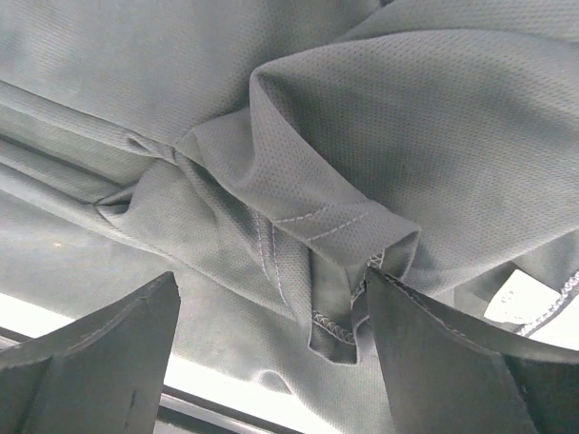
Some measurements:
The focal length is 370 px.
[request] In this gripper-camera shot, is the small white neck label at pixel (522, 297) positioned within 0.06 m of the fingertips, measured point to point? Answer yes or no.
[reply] No
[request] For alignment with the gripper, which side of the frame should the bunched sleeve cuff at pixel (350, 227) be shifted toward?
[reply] Left
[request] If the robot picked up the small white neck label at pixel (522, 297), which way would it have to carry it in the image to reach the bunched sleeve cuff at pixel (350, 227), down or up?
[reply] Up
